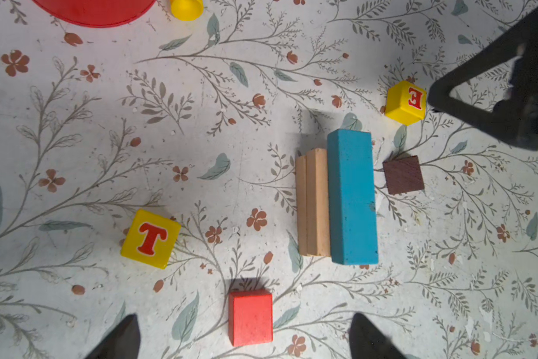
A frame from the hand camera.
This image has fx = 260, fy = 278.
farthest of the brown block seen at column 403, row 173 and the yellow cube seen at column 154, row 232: The brown block
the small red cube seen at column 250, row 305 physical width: 3.1 cm
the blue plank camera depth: 18.1 cm
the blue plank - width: 3.3 cm
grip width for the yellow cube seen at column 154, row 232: 2.9 cm
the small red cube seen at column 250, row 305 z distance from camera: 18.5 cm
